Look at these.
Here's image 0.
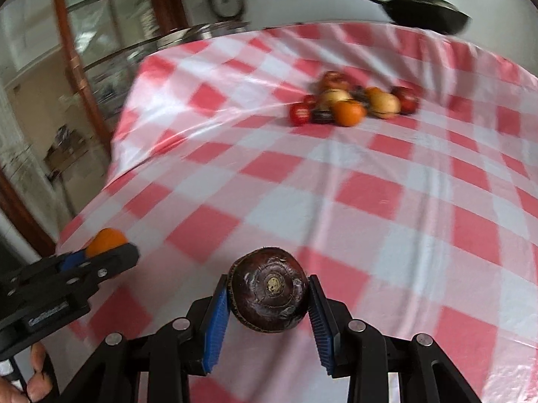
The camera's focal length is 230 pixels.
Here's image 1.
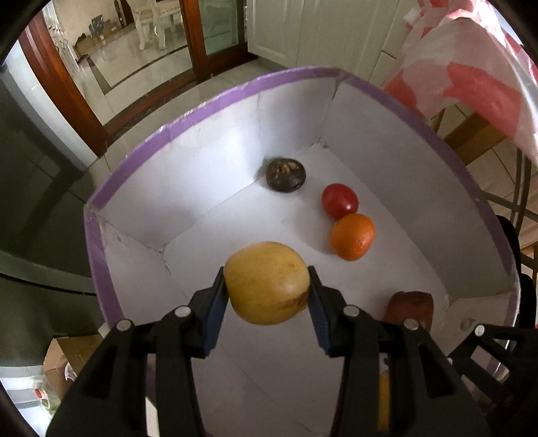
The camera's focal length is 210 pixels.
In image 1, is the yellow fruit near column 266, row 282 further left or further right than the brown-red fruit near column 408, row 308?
left
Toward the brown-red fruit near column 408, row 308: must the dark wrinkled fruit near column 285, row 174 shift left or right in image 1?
right
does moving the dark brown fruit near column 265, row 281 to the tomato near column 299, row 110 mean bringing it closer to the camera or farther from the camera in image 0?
farther
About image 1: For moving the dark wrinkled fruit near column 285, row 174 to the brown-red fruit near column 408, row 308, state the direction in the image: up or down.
down
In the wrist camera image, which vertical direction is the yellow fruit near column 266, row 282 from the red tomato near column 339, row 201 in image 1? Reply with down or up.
down
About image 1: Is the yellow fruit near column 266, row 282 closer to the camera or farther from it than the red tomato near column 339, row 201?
closer
